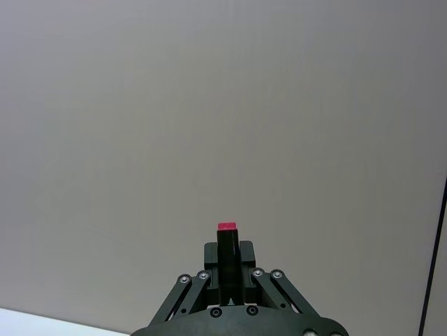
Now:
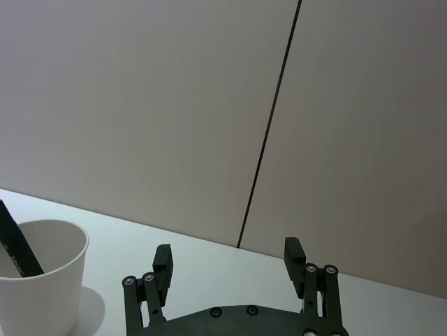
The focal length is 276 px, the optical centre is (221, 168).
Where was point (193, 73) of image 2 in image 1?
[316, 166]
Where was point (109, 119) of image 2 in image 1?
[204, 235]
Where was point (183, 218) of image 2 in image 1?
out of view
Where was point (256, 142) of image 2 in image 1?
[420, 246]
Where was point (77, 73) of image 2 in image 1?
[162, 185]
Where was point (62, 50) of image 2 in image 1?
[143, 162]
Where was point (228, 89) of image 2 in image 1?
[370, 181]
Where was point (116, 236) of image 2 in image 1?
out of view
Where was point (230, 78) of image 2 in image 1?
[371, 166]
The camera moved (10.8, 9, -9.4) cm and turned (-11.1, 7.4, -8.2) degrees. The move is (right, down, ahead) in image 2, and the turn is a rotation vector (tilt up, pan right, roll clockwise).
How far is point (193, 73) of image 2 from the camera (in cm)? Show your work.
Match in image 1: (316, 166)
Lens distortion: small
Without the rotation = (316, 166) rotated by (11.1, -7.4, 8.2) degrees = (282, 124)
Parallax in x = 282 - 193 = 89 px
Pixels from centre = 282 - 221 = 61 px
Depth = (focal length · move right - pixels from centre · move ahead) / parallax = (276 · 10.8 - 61 · (-9.4)) / 89 = (2980.8 - (-573.4)) / 89 = 3554.2 / 89 = 39.9 cm
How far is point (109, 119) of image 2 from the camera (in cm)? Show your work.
Match in image 1: (204, 235)
Lens distortion: small
Without the rotation = (204, 235) rotated by (11.1, -7.4, 8.2) degrees = (163, 175)
Parallax in y = 175 - 119 = 56 px
Pixels from centre = 175 - 168 = 7 px
Depth = (focal length · move down - pixels from centre · move ahead) / parallax = (276 · 9 - 7 · (-9.4)) / 56 = (2484 - (-65.8)) / 56 = 2549.8 / 56 = 45.5 cm
